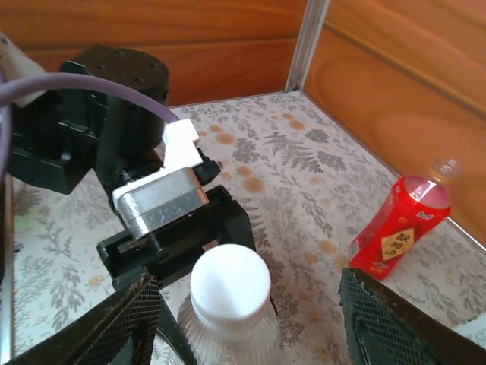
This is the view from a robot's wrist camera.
In standard pixel coordinates, does the red plastic bottle at 415,205 have a smaller x-coordinate than the white cap at 230,277? no
Does the red plastic bottle at 415,205 fall short of being as close to the camera as the white cap at 230,277? yes
Using a heat-style depth colormap where near is light and far is dark, would the red plastic bottle at 415,205 or the white cap at 230,277 be the darker patch? Answer the red plastic bottle at 415,205 or the white cap at 230,277. the red plastic bottle
If something were placed exactly halfway between the white cap at 230,277 and the red plastic bottle at 415,205, would it appear to the right of the white cap at 230,277? yes
